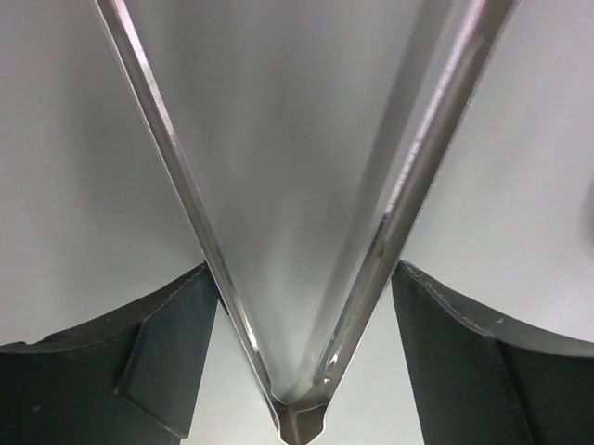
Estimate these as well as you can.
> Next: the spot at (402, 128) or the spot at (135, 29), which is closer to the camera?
The spot at (135, 29).
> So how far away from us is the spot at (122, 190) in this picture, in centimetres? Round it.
13cm.
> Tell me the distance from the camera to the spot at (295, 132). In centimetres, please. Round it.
13cm.
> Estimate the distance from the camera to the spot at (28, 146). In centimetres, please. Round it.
12cm.
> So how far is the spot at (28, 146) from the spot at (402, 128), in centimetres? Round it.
13cm.
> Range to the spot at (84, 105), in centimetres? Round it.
12cm.
